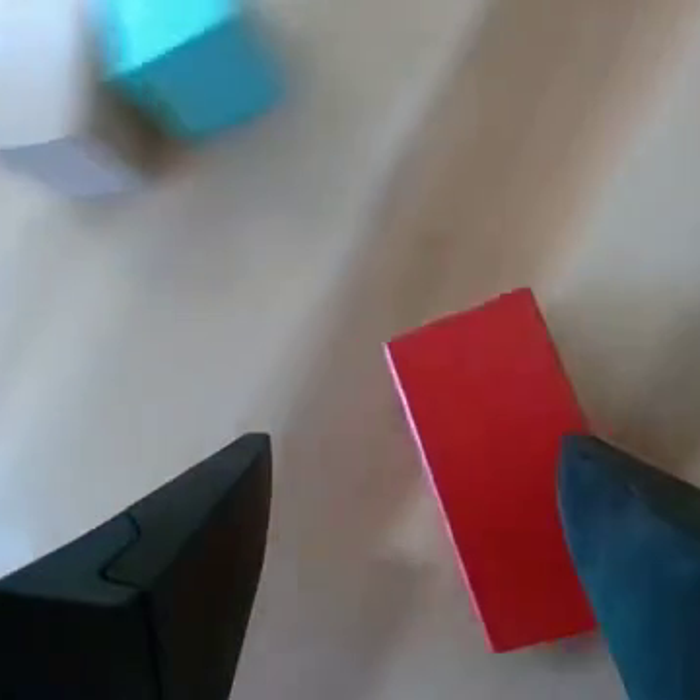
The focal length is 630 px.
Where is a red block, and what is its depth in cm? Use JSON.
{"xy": [483, 382], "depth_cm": 11.7}
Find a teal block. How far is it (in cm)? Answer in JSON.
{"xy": [189, 59], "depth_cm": 13.7}
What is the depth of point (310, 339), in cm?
14.7
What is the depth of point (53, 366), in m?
0.165
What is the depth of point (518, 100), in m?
0.142
